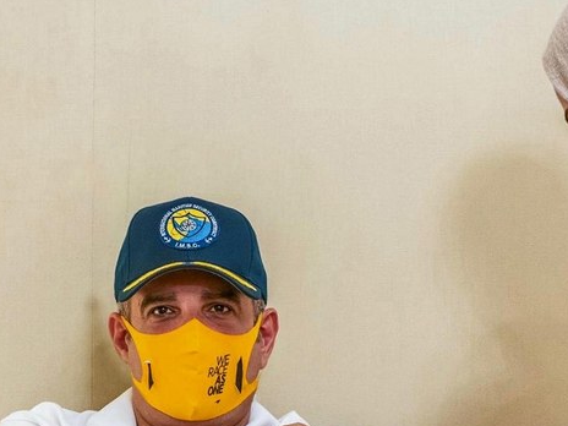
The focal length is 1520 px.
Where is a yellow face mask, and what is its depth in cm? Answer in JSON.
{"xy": [195, 370], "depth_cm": 183.5}
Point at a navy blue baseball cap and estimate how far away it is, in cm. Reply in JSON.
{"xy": [190, 246], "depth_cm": 188.9}
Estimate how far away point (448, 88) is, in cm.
216.3
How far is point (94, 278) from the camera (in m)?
2.192
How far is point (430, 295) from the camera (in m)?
2.181
